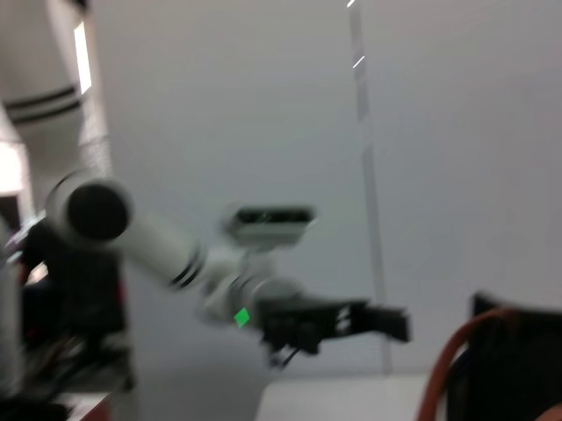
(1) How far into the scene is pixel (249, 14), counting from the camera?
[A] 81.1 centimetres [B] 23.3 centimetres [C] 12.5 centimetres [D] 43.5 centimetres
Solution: [A]
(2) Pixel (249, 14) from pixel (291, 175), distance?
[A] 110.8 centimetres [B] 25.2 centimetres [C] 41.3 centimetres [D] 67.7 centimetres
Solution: [B]
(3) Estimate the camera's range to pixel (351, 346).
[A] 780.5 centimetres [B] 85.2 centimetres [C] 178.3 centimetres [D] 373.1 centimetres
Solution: [B]
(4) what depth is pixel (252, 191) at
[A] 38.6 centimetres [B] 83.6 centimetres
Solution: [B]
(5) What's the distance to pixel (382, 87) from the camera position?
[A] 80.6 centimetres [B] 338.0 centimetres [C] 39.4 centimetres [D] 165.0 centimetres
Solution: [A]
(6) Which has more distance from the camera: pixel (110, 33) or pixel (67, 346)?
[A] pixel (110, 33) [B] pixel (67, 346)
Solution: [B]
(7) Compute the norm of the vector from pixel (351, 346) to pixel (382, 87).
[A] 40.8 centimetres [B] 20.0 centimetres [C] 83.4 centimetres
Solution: [A]
